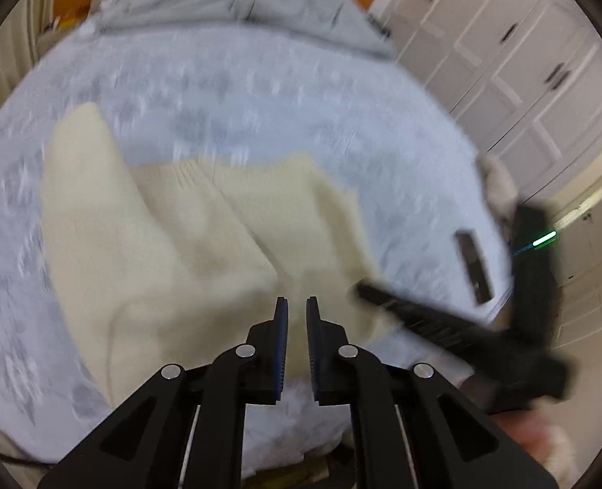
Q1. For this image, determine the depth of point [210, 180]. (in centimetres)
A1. 28.1

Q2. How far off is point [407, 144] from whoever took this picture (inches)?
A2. 20.8

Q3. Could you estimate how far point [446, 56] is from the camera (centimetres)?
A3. 117.1

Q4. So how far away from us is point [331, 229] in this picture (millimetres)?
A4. 306

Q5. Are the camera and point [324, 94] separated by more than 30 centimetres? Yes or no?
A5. Yes.

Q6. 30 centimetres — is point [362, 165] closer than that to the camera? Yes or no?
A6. No.

